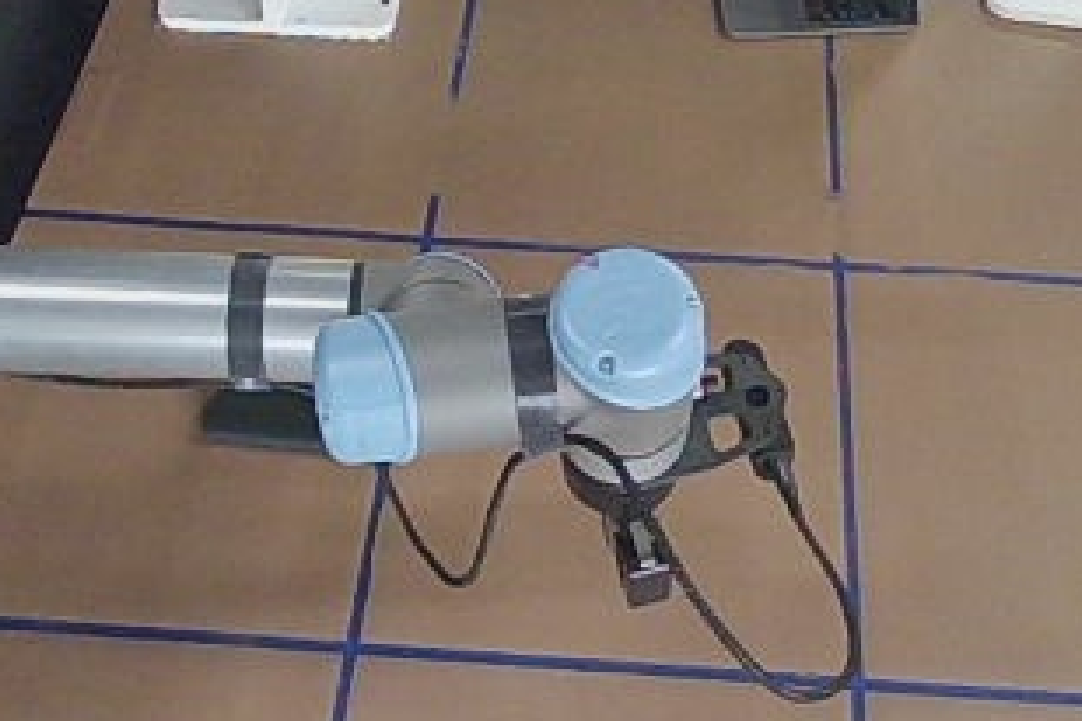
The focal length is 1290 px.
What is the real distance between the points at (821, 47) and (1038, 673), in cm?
69.6
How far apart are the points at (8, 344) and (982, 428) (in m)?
0.80
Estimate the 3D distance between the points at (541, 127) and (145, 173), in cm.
40.3
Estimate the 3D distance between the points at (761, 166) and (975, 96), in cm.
25.2
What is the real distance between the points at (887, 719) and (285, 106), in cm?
84.0
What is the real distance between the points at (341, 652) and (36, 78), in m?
0.83
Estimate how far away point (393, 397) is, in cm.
62.5
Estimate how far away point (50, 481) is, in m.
1.11
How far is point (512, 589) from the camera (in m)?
1.05
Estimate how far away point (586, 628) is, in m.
1.03
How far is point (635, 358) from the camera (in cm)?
60.6
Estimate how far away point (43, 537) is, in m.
1.08
